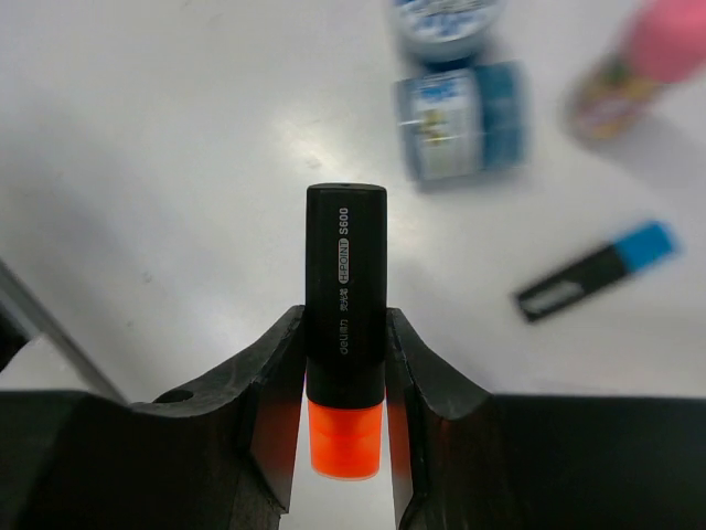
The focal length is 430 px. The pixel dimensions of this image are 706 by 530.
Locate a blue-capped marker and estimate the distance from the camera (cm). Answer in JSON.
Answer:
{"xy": [596, 272], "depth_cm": 27.9}

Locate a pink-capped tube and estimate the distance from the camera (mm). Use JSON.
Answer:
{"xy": [651, 44], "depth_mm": 192}

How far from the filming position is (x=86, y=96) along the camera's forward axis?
354 millimetres

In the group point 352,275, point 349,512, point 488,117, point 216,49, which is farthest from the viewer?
point 216,49

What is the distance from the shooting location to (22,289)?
1.175 feet

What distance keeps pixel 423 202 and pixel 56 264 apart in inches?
11.89

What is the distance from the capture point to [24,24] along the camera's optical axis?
364 mm

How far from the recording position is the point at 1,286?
35.4 cm

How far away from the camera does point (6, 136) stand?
364mm

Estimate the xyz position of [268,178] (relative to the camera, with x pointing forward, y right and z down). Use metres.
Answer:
(0.328, -0.071, -0.063)

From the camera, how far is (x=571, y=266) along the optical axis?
0.288 meters

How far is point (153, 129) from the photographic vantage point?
1.127 feet

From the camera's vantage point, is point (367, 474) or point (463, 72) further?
point (463, 72)

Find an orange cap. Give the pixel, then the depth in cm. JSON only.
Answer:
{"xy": [345, 441], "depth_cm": 14.1}

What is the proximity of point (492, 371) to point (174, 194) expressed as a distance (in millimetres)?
274

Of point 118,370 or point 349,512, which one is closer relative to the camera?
point 349,512

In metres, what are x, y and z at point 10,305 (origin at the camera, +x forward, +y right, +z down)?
(0.351, -0.289, 0.036)

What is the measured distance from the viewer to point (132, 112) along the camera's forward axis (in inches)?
13.66

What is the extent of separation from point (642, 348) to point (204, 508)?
31.0cm

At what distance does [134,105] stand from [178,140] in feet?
0.165
